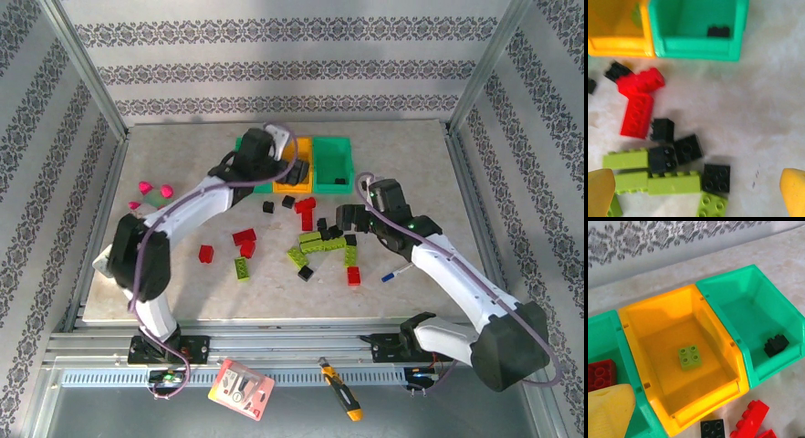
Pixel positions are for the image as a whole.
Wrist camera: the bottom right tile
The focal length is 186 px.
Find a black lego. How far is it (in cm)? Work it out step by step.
Location: (775, 345)
Opposite edges: (765, 351), (785, 338)
Size in the image = sqrt((785 - 765)^2 + (351 - 338)^2) = 24 px
Real size: about 4.3 cm
Distance from the camera = focal length * real size / size in the image = 186 * 4.3 / 24 = 33.3 cm
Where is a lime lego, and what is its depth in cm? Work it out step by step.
Location: (690, 357)
Opposite edges: (686, 347), (692, 367)
Size in the image = sqrt((692 - 686)^2 + (367 - 347)^2) = 21 px
Real size: about 3.3 cm
Distance from the camera = focal length * real size / size in the image = 186 * 3.3 / 21 = 29.2 cm
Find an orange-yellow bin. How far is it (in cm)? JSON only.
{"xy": [709, 400], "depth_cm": 24.0}
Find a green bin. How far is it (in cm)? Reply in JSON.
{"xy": [784, 319], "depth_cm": 31.4}
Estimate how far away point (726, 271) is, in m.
0.438
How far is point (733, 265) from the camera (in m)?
0.451
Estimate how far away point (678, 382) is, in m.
0.286
